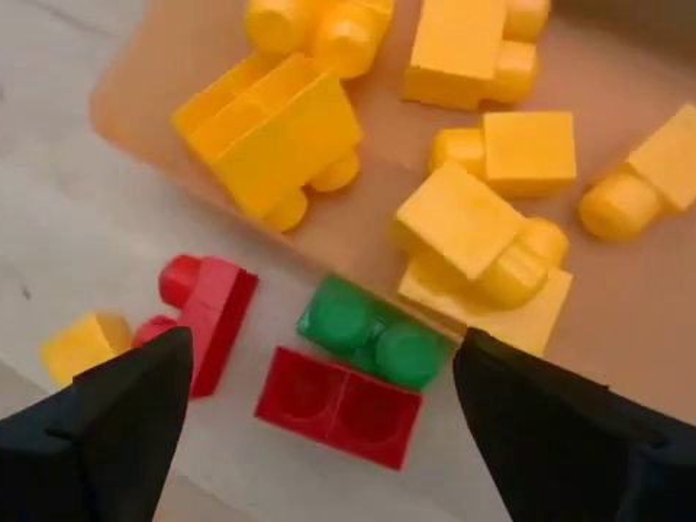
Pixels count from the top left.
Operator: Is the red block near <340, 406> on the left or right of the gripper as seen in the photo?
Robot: Right.
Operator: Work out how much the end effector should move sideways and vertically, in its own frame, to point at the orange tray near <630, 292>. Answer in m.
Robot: The in-plane displacement from the gripper axis to the orange tray near <630, 292> amounts to 0.157 m to the right and 0.036 m down.
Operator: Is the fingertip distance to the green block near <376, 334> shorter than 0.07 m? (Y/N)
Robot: N
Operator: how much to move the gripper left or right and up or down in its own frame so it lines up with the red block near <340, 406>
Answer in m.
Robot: To line the gripper up with the red block near <340, 406> in its own frame, it should move 0.015 m to the right and 0.075 m down.
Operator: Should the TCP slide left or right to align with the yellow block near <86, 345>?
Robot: Left, judging by the image.
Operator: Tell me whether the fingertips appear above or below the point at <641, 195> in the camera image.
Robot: In the camera image, the fingertips are below the point at <641, 195>.
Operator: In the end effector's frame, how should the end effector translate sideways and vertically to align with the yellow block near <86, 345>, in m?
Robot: Move the gripper 0.104 m to the left and 0.060 m down.
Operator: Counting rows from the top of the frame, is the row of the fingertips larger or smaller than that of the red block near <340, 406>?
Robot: The row number is smaller for the fingertips.
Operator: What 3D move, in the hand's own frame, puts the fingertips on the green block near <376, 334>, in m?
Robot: In the end effector's own frame, reaching the green block near <376, 334> takes a move of 0.033 m to the right, 0.052 m down and 0.097 m forward.
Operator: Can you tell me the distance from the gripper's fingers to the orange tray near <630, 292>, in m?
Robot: I'd put it at 0.194 m.
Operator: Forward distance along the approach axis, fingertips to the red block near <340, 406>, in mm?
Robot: I'd say 74 mm.
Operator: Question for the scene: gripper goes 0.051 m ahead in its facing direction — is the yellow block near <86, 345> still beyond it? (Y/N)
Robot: Y
